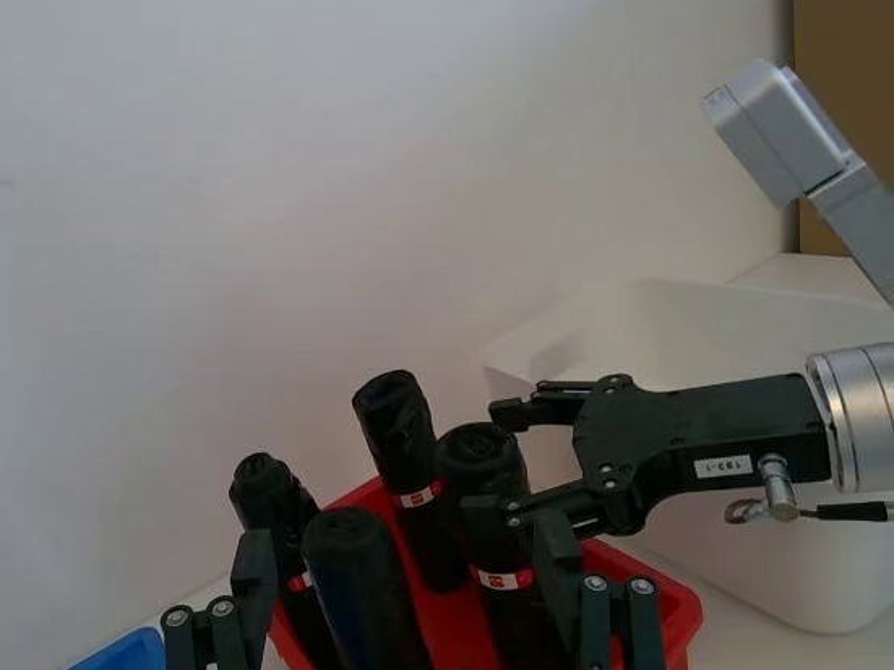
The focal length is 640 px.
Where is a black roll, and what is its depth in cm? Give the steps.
Pixel: (351, 555)
Opposite edges: (324, 609), (405, 580)
Apparent size = sqrt((405 - 324)^2 + (609 - 580)^2) = 86 px
True size ≈ 3.7 cm
Depth = focal length * true size / apparent size = 640 * 3.7 / 86 = 27.5 cm
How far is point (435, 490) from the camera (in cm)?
40.8
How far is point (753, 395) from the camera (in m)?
0.27
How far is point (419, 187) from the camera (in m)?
0.57
